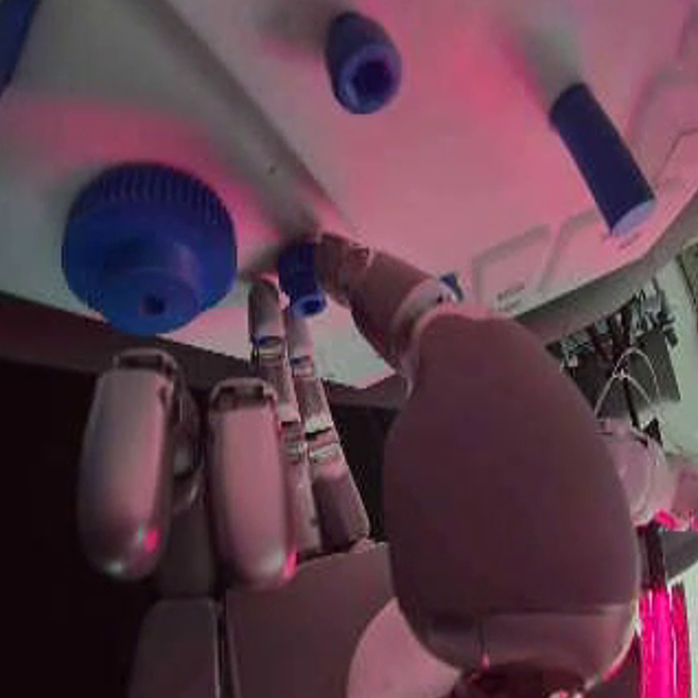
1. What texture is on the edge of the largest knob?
Its edge is covered in fine parallel ridges.
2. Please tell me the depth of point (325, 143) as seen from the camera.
About 3.3 inches from the camera.
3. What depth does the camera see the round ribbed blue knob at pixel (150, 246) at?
2.8 inches from the camera.
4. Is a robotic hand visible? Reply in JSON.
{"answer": "yes"}
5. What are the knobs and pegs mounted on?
A pale, smooth panel
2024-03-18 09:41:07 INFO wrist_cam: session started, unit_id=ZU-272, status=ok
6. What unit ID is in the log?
The unit ID in the log is ZU-272.
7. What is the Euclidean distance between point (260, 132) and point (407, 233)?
About 3.1 inches.
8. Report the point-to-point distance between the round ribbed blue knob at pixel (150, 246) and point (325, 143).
Estimated: 2.2 inches.
